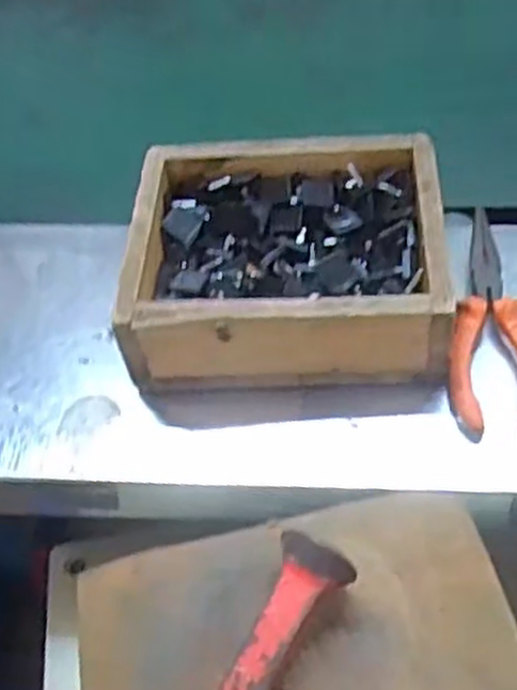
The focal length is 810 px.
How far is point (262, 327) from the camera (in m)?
0.461
